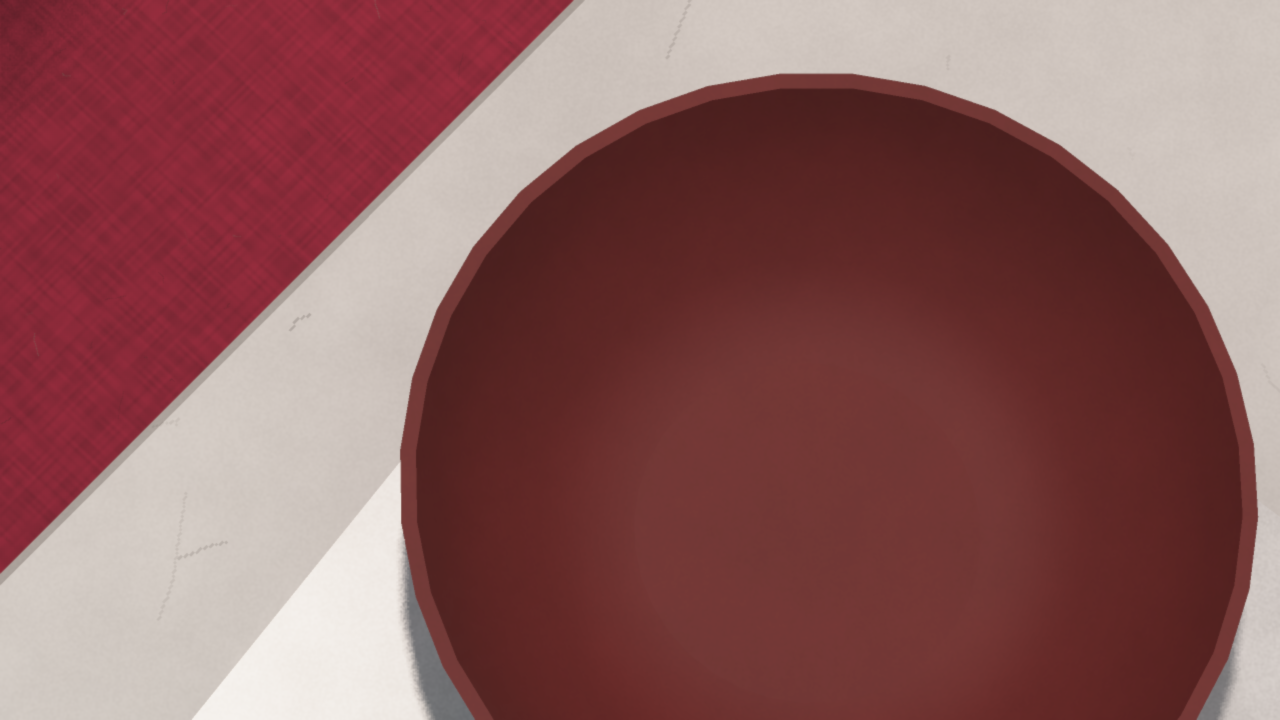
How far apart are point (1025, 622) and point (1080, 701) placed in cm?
2.4

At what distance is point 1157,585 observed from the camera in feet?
3.302

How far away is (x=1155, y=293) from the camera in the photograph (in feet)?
3.303

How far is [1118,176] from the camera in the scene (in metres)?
1.053

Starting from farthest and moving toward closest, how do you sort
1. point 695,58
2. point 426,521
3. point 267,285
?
point 267,285 → point 695,58 → point 426,521

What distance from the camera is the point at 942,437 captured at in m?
1.031

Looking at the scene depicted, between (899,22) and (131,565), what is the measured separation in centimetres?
19.1

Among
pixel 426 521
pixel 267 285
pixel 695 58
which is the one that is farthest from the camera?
pixel 267 285

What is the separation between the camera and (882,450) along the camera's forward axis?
3.379ft

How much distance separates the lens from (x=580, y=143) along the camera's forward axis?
39.34 inches

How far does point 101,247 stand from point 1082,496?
0.839 meters

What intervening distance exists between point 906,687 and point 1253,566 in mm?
75

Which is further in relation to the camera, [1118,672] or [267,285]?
[267,285]

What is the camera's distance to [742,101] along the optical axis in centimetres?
100.6

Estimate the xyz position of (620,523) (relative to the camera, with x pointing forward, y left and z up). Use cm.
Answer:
(102.1, 0.4, -3.2)

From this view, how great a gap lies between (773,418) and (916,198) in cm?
5.2

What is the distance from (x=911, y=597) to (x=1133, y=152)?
0.345 feet

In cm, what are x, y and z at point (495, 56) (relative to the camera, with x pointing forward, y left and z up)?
(184.2, 5.1, 10.7)

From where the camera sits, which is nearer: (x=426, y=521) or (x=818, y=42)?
(x=426, y=521)

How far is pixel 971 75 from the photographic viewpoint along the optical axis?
105.6 centimetres

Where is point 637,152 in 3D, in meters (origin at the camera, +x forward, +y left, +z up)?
(1.006, 0.000, 0.040)

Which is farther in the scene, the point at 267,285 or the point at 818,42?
the point at 267,285

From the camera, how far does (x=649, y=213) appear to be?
1017mm
